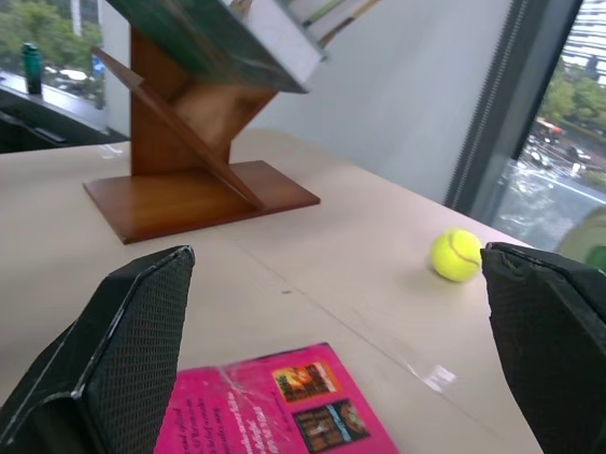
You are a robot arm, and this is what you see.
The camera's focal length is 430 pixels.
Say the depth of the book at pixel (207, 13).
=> 13.5 inches
